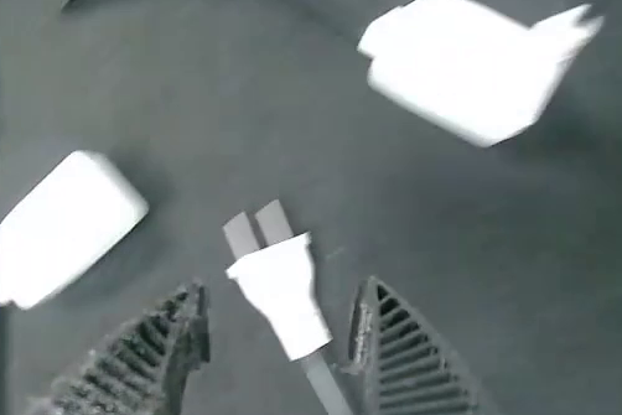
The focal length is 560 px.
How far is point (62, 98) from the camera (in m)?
0.210
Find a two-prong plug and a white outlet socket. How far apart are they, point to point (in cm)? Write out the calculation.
Two-prong plug: at (283, 283), depth: about 19.0 cm
White outlet socket: at (62, 228), depth: about 18.2 cm
Difference across the image: about 7.4 cm
Depth difference = 19.0 - 18.2 = 0.8 cm
Straight-line distance = sqrt(difference across the image^2 + depth difference^2) = sqrt(7.4^2 + 0.8^2) = 7.4 cm
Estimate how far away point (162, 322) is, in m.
0.115
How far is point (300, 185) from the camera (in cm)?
19.7
